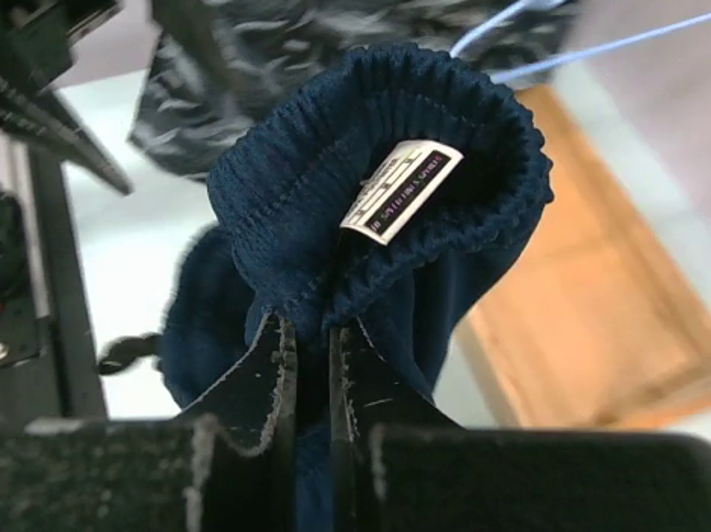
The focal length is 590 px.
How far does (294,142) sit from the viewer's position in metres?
0.119

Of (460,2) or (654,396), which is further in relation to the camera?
(460,2)

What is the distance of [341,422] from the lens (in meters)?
0.078

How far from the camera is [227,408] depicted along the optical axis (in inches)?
3.25

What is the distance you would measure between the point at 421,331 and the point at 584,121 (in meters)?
0.716

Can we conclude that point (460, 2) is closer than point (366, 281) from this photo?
No

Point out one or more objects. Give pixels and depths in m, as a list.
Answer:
- small white label (403, 188): 0.122 m

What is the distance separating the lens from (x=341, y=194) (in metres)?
0.124

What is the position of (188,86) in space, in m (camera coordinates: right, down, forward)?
(-0.182, -0.195, 0.628)

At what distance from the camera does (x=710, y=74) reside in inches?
25.82

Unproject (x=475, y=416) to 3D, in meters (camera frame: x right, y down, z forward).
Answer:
(0.116, 0.146, 0.585)

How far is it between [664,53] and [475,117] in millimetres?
706

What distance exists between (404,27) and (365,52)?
0.613 meters

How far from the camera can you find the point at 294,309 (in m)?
0.120

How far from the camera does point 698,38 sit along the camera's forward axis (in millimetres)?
656

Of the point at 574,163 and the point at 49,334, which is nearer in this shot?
the point at 49,334

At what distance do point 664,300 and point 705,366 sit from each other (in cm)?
22.3

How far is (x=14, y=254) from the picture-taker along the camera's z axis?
56.6cm
